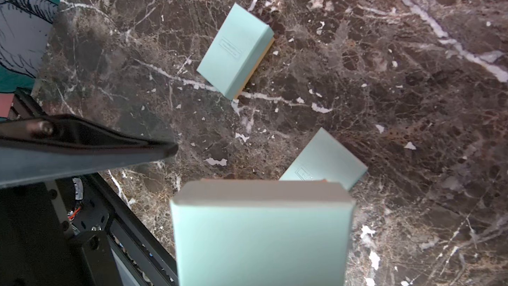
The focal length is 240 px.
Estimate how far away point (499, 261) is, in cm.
18.1
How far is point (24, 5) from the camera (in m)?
0.47
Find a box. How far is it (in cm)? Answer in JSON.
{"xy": [261, 235], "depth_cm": 6.8}
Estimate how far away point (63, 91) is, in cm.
44.5
